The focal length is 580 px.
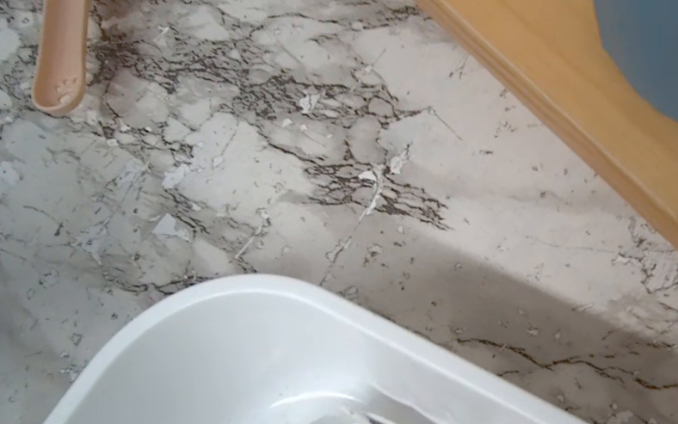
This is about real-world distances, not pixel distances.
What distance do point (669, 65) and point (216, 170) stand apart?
206 millimetres

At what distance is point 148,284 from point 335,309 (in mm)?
130

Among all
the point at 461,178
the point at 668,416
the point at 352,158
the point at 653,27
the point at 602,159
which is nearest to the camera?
the point at 653,27

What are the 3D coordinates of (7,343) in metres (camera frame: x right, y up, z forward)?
(-0.129, -0.053, 0.277)

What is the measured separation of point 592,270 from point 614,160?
74 mm

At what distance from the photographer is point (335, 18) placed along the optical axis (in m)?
0.31

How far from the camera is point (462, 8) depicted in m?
0.19

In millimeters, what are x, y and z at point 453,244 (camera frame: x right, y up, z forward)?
(47, -12, 233)

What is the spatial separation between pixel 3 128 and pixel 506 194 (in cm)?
24.4

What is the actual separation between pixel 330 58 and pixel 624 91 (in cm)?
16.9

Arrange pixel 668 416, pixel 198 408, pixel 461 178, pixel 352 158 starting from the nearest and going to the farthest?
pixel 668 416
pixel 198 408
pixel 461 178
pixel 352 158

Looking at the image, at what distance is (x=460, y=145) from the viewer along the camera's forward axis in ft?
0.83

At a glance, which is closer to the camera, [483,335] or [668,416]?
[668,416]

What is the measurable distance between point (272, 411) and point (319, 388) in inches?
0.95

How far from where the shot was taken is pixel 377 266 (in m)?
0.24

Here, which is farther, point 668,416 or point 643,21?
point 668,416

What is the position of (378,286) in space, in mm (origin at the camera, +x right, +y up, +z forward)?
(17, -28, 235)

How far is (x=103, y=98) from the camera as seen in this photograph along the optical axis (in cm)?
32.9

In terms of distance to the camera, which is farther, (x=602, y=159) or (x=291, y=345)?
(x=291, y=345)

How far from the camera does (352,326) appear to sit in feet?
0.53

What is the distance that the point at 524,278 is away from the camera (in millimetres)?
216

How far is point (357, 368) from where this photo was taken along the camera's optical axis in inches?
7.19

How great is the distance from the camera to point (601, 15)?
0.481 feet
